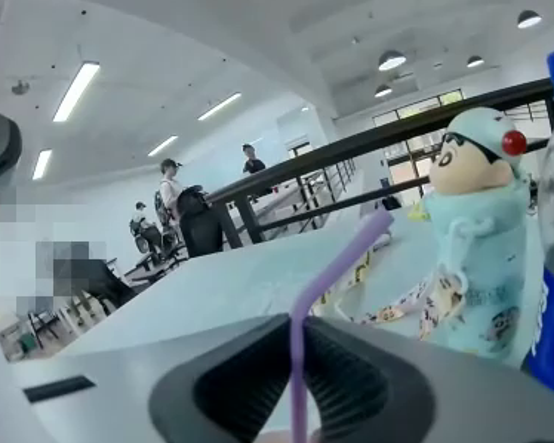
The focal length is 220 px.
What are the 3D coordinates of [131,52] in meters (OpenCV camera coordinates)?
(-2.430, -2.630, 2.755)

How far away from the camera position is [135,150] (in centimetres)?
576.4

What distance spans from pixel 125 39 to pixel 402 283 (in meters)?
4.258

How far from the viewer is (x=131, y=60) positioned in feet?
9.563

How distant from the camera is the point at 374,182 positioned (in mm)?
6997

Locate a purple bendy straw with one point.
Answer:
(299, 380)

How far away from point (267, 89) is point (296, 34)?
5.673 ft

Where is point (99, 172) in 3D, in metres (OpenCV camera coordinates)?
(-4.513, -1.160, 4.919)

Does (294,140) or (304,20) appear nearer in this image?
(304,20)

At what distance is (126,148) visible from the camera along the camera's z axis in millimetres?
5542

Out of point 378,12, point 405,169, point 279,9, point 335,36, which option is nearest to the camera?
point 279,9

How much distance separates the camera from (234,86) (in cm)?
540.7

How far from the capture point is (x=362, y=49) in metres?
4.754

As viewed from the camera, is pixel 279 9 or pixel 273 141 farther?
pixel 273 141

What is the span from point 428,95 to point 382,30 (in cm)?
260.9

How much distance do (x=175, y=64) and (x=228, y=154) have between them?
2.556 m

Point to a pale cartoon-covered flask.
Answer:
(476, 261)

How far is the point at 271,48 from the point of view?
227.6 cm

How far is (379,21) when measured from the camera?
3608 mm
